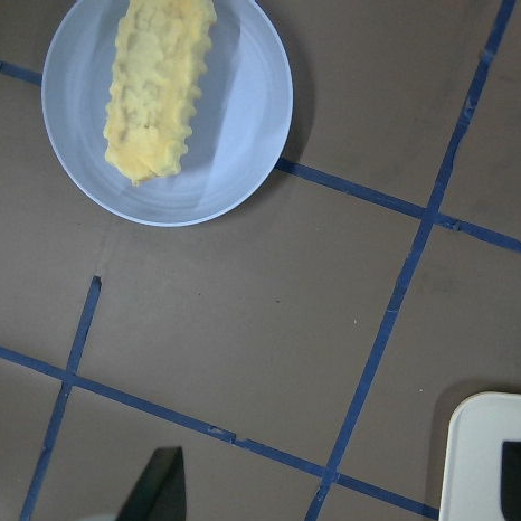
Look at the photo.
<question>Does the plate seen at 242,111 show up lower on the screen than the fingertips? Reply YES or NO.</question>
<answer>NO</answer>
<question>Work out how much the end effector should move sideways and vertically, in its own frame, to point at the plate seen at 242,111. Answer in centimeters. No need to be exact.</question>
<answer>left: 6 cm; up: 16 cm</answer>
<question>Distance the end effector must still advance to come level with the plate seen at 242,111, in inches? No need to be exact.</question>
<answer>11 in</answer>
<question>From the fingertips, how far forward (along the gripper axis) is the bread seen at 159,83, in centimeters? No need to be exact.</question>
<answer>24 cm</answer>
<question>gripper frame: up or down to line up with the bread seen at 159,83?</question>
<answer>up</answer>
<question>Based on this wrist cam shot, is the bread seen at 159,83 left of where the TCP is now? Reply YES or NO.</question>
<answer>YES</answer>
